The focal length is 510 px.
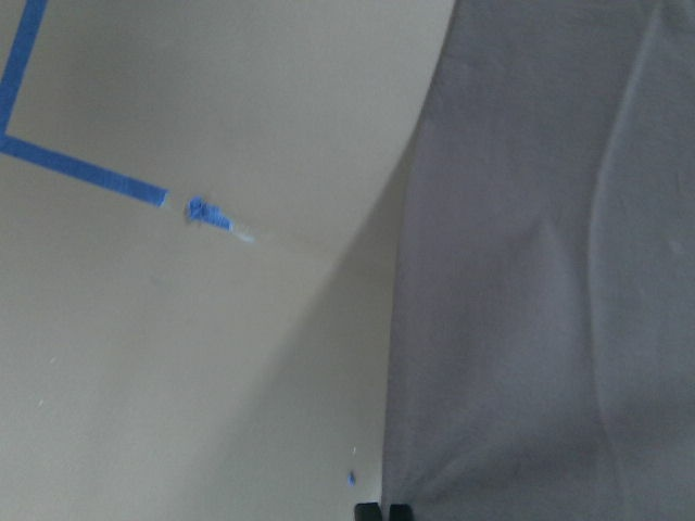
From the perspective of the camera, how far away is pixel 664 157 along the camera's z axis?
0.29 m

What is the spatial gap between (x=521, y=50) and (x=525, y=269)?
0.12 meters

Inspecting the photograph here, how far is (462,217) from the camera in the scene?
0.28 meters

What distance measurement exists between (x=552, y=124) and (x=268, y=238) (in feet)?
0.56

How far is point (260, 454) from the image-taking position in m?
0.29

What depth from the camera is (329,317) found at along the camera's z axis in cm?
28.3

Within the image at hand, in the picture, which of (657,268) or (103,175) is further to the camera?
(657,268)

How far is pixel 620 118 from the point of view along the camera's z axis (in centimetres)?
28.4

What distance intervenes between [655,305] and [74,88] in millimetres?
343

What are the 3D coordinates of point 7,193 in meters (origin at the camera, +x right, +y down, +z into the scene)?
(-0.180, -0.037, 0.266)

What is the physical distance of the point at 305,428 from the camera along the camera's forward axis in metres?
0.29

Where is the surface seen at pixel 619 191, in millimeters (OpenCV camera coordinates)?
(155, -41, 288)

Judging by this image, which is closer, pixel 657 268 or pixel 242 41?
pixel 242 41

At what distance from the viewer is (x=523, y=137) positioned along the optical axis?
0.28m

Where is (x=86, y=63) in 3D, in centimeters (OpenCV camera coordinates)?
(-13.7, -10.5, 26.3)

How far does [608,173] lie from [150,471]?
30.9 cm

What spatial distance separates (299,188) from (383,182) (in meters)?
0.05

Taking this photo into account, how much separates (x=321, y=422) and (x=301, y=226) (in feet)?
0.37

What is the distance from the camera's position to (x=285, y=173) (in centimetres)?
27.5

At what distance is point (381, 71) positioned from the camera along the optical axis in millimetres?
274
